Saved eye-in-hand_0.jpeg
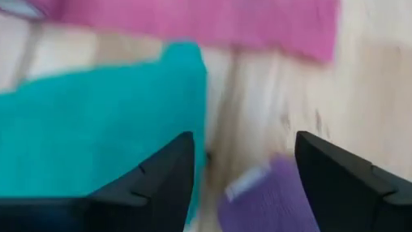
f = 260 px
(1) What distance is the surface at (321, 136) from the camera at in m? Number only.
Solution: 0.167
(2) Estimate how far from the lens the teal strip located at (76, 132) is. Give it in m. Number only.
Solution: 0.176
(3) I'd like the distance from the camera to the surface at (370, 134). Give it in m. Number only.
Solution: 0.164
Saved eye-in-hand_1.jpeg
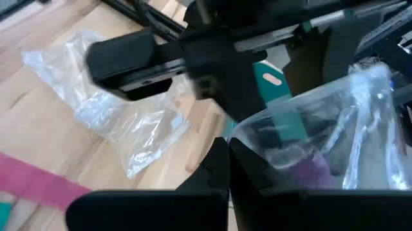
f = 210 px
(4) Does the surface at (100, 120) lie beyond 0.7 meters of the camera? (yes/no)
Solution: No.
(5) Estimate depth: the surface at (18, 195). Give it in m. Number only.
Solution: 0.343
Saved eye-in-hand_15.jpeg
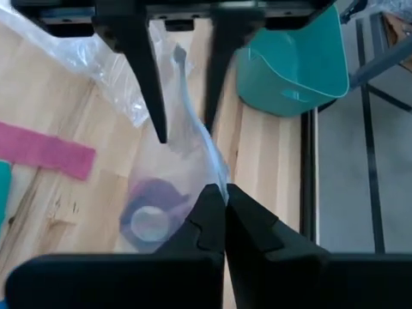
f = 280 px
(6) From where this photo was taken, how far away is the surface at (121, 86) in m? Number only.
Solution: 0.427
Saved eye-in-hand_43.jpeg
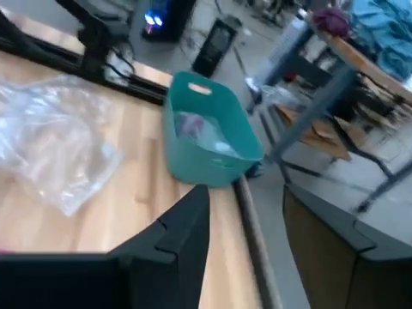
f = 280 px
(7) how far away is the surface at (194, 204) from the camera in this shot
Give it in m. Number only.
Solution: 0.086
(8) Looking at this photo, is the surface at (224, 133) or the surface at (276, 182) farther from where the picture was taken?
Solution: surface at (276, 182)
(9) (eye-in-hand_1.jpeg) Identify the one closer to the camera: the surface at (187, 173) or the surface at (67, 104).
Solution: surface at (67, 104)
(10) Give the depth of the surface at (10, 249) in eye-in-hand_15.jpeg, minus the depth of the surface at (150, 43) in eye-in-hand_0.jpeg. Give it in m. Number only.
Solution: 0.147
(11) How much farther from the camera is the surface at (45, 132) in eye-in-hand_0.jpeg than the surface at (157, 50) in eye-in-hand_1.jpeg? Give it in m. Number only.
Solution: 0.062
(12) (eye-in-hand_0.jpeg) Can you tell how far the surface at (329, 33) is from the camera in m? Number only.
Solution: 0.171
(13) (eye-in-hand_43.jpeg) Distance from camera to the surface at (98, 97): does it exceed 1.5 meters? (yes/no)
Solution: No.
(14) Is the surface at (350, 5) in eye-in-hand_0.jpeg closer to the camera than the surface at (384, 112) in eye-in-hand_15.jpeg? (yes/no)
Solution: Yes.
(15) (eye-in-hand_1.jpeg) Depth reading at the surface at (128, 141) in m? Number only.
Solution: 0.410
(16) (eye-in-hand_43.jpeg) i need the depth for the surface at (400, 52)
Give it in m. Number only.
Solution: 1.485
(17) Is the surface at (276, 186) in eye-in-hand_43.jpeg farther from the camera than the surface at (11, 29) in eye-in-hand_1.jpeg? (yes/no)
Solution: Yes.
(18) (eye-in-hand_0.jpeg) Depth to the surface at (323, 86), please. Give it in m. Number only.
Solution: 0.170
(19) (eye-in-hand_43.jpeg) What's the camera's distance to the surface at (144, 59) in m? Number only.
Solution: 2.518
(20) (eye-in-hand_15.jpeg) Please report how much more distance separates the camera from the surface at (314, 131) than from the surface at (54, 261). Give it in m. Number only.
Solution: 0.560
